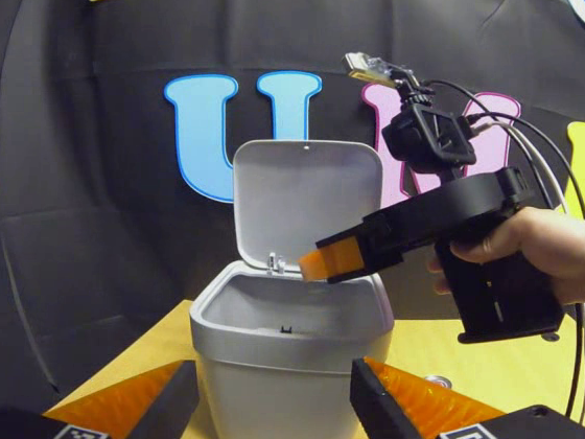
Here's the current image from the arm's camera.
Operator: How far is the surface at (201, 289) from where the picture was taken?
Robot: 0.843 m
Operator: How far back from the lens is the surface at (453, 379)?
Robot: 0.559 m
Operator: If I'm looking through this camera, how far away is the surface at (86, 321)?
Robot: 0.820 m
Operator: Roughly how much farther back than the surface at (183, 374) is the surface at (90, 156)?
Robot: 0.599 m
